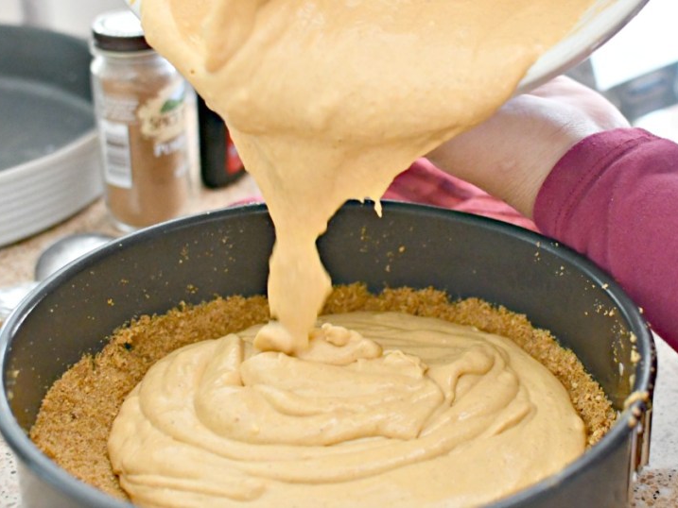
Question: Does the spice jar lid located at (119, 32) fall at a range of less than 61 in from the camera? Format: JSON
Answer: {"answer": true}

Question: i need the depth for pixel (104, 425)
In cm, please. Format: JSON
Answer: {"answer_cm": 70.1}

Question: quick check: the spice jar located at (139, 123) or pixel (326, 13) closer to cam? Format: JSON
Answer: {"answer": "pixel (326, 13)"}

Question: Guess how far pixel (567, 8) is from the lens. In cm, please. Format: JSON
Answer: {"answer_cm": 63.1}

